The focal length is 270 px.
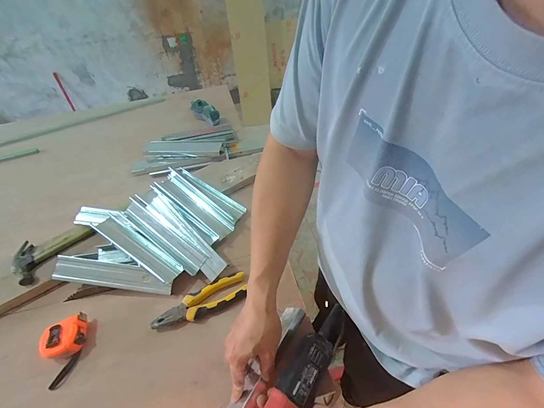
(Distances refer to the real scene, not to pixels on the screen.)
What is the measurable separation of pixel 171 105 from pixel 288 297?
905 millimetres

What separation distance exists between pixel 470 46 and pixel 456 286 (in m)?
0.17

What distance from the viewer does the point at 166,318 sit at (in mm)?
509

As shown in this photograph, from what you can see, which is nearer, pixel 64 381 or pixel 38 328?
pixel 64 381

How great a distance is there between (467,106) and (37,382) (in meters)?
0.71

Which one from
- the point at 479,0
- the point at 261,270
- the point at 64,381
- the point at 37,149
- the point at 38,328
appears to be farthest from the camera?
the point at 37,149

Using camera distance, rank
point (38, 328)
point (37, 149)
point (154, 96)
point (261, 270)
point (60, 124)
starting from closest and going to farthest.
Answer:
point (261, 270) → point (38, 328) → point (37, 149) → point (60, 124) → point (154, 96)

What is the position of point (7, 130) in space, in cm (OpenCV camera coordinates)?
(-93.9, -26.1, 95.8)

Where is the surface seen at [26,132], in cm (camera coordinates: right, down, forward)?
(-87.8, -25.4, 96.4)

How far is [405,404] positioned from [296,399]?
140mm

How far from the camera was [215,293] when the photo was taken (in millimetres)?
552

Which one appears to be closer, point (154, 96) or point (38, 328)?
point (38, 328)

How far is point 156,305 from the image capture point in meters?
0.54

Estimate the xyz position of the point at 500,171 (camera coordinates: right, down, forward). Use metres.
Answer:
(0.135, -0.019, 0.160)

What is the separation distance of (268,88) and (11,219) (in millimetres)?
2140

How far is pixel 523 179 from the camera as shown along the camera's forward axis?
15.2cm

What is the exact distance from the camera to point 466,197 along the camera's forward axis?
18.0 centimetres

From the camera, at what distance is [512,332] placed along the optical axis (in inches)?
7.99

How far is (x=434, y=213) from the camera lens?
0.21m

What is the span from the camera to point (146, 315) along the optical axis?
52.9 centimetres

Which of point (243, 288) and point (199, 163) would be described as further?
point (199, 163)

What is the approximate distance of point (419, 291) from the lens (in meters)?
0.27

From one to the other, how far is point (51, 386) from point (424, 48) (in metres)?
0.68
